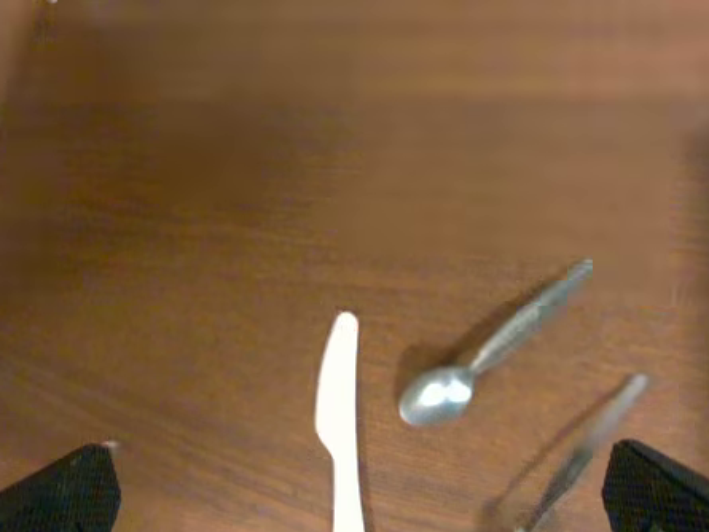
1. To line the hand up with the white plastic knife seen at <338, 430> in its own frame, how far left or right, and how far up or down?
1.5 centimetres to the left; 13.6 centimetres down
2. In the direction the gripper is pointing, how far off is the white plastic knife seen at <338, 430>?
16.4 centimetres
